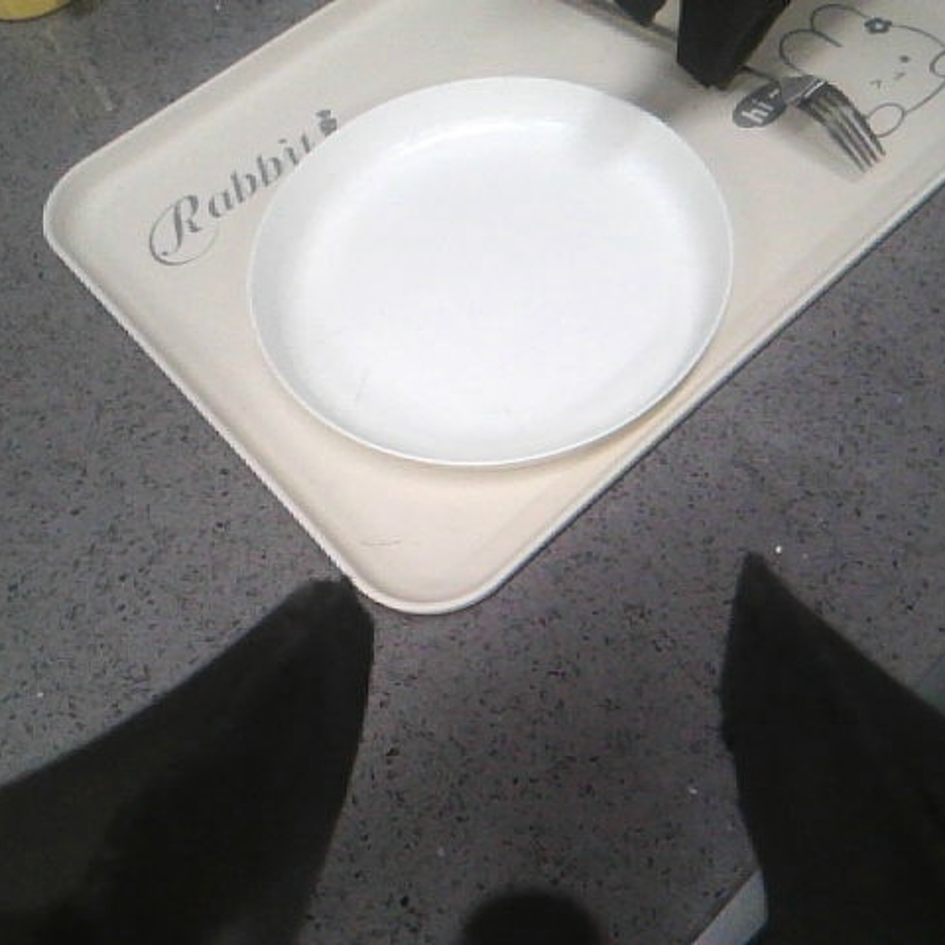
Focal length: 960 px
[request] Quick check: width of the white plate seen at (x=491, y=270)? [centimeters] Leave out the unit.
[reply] 18.3
